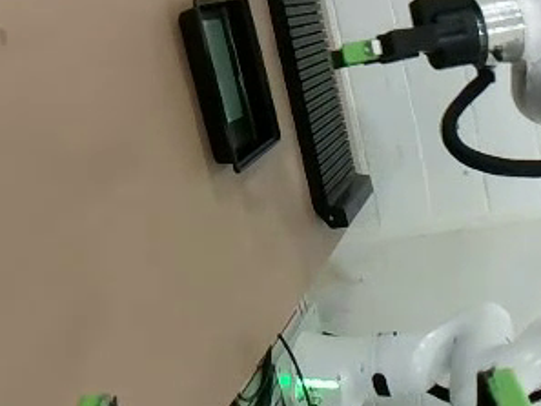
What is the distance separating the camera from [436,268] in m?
2.158

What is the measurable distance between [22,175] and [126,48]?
7.17 inches

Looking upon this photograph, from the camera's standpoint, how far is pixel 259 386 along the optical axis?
40.76 inches

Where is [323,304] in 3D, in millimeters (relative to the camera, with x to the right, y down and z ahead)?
(188, 367, 2351)

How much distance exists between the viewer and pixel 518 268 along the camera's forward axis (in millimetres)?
2029

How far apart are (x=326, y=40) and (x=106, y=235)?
0.656 metres

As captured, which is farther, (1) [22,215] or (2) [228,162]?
(2) [228,162]

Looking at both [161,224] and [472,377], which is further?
[472,377]

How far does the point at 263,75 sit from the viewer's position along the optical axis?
0.782 meters

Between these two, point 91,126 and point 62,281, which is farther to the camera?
point 91,126

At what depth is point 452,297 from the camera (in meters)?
2.138

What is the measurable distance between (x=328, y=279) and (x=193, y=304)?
5.674 feet

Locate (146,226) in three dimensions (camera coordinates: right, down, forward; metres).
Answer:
(-0.109, 0.021, 0.575)

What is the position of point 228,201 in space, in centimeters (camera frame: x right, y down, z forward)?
(-4.7, -0.2, 72.8)

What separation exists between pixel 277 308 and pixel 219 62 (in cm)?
30.6

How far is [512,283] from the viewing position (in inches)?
80.44

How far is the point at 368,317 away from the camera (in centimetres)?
227.9

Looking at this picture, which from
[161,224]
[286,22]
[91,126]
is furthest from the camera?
[286,22]

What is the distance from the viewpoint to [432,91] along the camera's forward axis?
205.1cm

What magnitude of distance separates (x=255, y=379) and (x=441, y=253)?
49.68 inches

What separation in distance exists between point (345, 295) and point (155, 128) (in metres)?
1.798

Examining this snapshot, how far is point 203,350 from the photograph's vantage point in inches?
25.21

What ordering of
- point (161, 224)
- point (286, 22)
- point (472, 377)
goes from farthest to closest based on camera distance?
point (472, 377)
point (286, 22)
point (161, 224)
